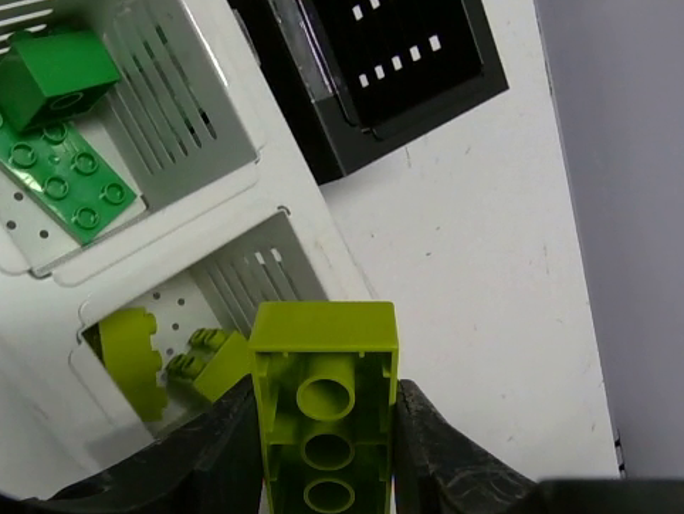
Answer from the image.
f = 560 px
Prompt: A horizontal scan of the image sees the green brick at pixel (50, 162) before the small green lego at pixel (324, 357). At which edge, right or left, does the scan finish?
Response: right

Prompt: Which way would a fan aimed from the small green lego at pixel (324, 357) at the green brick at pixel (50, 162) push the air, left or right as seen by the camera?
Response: left

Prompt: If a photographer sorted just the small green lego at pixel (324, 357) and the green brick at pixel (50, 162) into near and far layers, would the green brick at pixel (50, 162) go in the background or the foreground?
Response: the background

